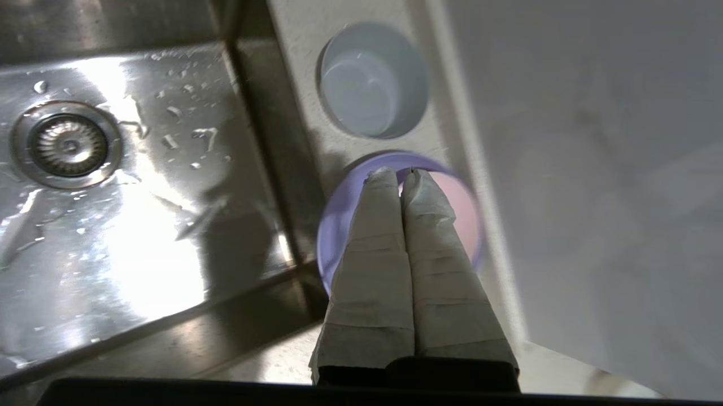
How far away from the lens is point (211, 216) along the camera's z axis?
0.544m

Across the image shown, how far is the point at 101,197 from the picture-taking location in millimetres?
503

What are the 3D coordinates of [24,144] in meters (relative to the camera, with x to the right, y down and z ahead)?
(-0.448, -0.079, 0.475)

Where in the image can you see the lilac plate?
(334, 226)

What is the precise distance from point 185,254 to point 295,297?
0.171m

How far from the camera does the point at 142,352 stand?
47.6 centimetres

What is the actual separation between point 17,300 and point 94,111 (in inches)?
10.42

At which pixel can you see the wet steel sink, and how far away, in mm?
(113,197), 508 mm

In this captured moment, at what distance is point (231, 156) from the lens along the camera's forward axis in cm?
56.5

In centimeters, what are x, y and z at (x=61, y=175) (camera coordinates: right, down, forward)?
(-41.1, -3.9, 49.0)

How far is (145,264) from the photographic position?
507 mm

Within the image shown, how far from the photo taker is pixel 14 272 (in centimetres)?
45.8

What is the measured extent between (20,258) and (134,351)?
186 mm

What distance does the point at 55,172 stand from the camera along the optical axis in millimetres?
488

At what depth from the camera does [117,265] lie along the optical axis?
0.496 meters

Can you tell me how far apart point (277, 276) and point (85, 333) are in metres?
0.256
